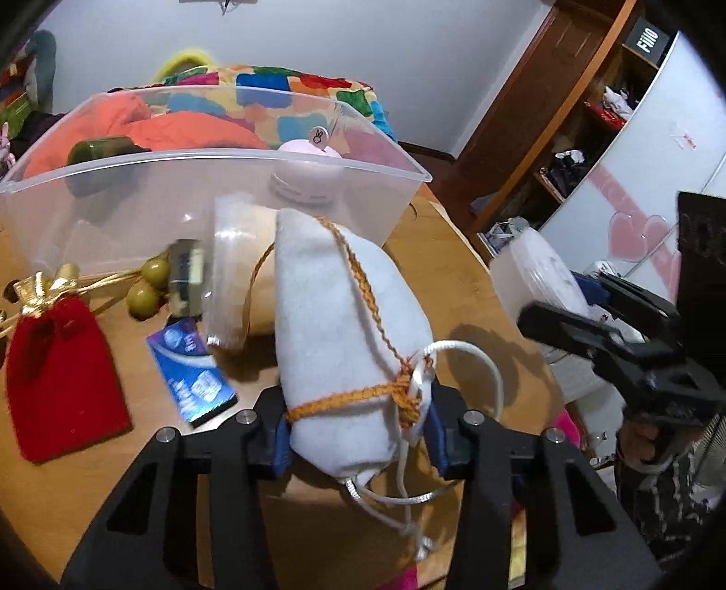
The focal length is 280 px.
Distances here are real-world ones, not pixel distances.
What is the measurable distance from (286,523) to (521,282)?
0.480 ft

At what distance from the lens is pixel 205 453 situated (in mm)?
61

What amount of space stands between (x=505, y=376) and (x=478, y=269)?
0.390 feet

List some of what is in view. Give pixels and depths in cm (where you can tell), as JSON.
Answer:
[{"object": "tabletop", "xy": [454, 253], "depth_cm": 26.8}, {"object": "clear plastic bin", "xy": [215, 179]}, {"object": "white drawstring pouch", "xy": [348, 326], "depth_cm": 8.9}]

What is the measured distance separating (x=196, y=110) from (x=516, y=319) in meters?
0.290

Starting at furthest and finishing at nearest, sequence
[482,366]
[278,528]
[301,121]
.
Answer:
[301,121] > [482,366] > [278,528]

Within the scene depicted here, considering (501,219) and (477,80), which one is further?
(477,80)

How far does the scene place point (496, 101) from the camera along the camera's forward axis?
65.95 inches

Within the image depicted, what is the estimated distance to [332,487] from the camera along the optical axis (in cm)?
10.1

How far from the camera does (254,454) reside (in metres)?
0.064

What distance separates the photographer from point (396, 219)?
179 mm

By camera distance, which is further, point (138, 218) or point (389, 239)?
point (389, 239)

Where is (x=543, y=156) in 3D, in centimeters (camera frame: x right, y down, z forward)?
(88.3, -67.3, 104.7)

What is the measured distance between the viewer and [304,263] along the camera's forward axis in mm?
86

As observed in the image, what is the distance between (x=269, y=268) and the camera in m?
0.094

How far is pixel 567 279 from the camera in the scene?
0.127 metres

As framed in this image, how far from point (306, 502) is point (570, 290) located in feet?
0.532

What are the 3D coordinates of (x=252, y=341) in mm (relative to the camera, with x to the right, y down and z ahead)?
(-55, 23, 132)
